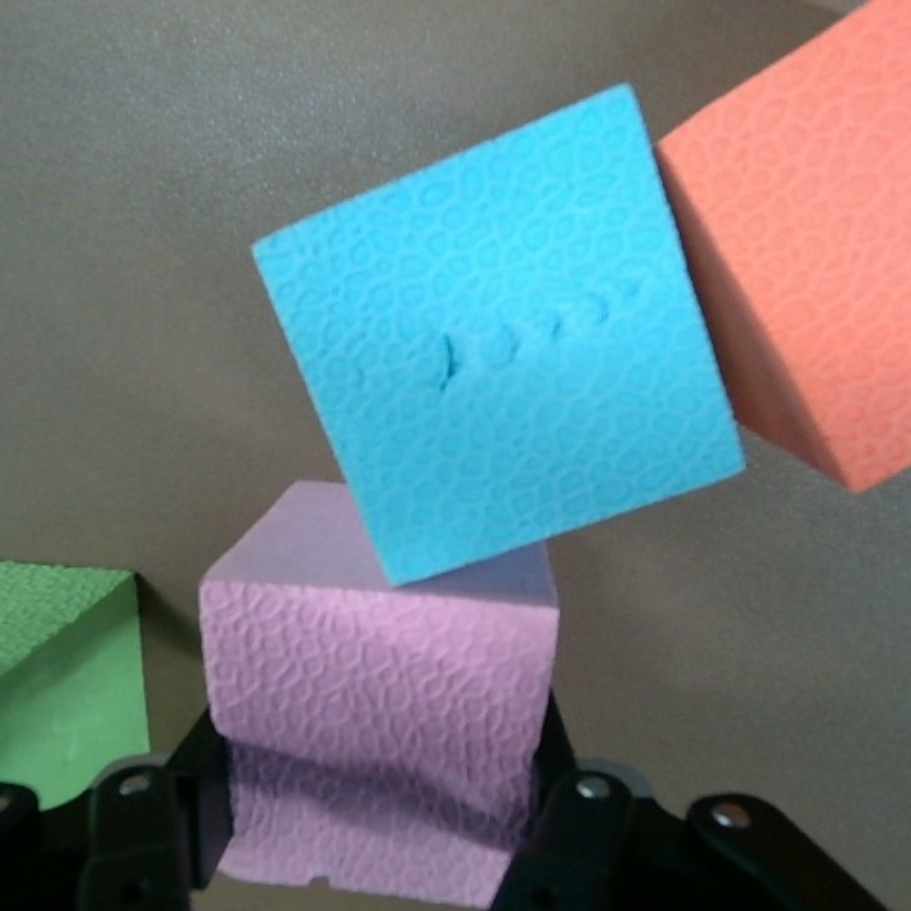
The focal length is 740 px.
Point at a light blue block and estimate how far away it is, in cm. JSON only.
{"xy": [492, 317], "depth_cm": 10.9}
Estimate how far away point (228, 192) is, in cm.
16.9
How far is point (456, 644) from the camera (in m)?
0.123
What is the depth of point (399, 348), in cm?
11.2
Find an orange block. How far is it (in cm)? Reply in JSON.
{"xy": [851, 190], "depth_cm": 10.0}
